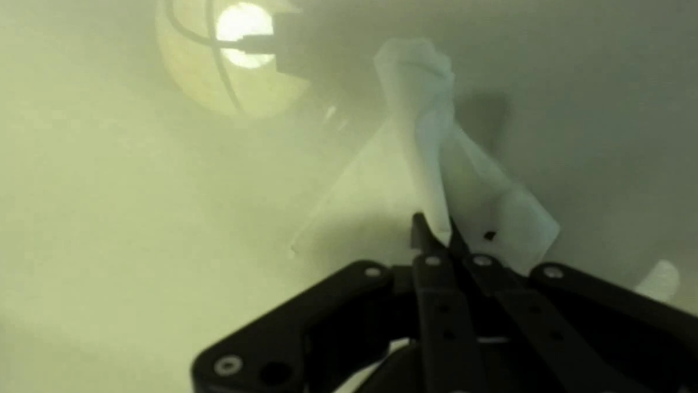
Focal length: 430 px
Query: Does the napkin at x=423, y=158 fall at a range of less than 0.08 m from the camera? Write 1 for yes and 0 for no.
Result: 0
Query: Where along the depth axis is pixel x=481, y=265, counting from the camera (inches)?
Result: 4.9
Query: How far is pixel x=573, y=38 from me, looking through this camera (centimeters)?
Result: 15.0
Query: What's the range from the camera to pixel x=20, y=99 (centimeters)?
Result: 15.4
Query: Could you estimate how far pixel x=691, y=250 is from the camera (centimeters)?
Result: 17.6
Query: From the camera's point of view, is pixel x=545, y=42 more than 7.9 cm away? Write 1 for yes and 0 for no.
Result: 1
